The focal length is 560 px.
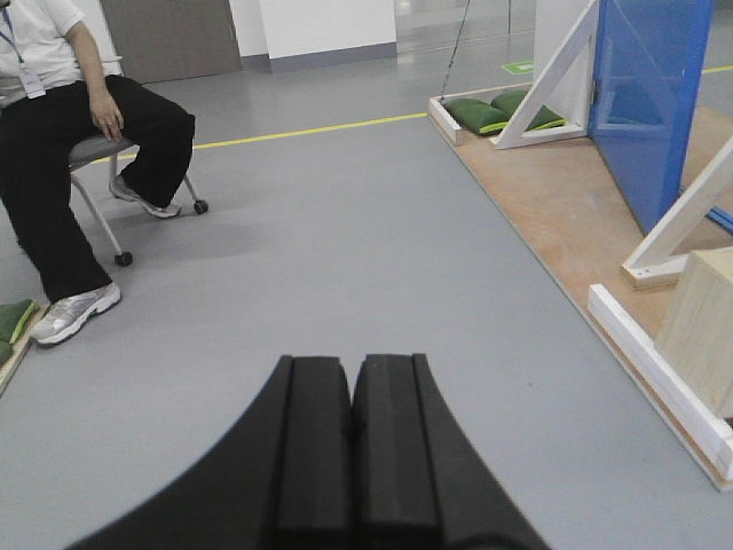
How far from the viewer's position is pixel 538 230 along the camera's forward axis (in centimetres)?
187.3

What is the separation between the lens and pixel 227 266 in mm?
1938

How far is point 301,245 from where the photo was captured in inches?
78.96

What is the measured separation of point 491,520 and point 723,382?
3.839 ft

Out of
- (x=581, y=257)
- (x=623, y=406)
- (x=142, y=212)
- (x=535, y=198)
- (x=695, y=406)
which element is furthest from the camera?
(x=142, y=212)

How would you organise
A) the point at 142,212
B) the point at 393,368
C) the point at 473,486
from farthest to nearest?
the point at 142,212 → the point at 393,368 → the point at 473,486

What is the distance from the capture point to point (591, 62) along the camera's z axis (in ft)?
7.657

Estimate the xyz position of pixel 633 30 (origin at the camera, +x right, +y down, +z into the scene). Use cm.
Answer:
(90.8, -70.8, 183.7)

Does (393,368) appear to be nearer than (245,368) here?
Yes

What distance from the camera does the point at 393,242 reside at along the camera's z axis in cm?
194.6

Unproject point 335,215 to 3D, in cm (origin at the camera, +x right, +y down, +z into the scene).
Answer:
(-6.5, -13.1, 217.3)

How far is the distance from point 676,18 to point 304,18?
10.176 feet

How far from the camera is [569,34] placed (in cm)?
227.2

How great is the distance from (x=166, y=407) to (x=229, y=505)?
1.412 meters

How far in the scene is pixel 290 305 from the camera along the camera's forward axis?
66.68 inches

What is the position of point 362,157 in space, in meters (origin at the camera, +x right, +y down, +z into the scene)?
(0.050, -0.432, 2.650)

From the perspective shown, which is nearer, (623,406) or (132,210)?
(623,406)

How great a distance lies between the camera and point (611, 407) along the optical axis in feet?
4.027

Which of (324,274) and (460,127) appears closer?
(324,274)

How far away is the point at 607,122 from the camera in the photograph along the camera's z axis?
2.201 meters

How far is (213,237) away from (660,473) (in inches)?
63.06

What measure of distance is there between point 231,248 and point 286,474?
1.998 m

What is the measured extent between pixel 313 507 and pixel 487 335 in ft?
4.733
